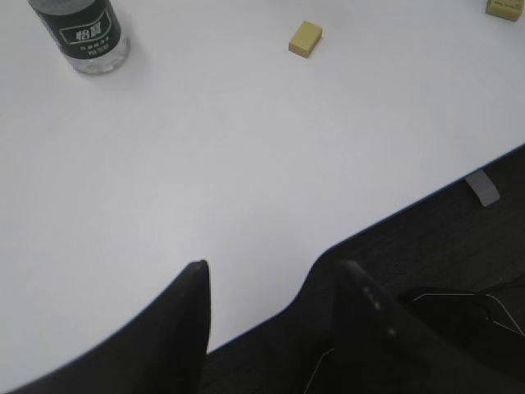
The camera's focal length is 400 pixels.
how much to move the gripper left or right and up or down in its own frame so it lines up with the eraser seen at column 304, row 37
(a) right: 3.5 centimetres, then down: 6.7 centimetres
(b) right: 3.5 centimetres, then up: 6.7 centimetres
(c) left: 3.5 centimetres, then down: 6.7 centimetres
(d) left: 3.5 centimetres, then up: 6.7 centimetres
b
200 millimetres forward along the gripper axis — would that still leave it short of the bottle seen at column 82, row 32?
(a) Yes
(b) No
a
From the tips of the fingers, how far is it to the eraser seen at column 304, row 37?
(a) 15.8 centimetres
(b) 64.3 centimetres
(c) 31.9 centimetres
c
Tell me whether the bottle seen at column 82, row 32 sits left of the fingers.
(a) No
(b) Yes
b
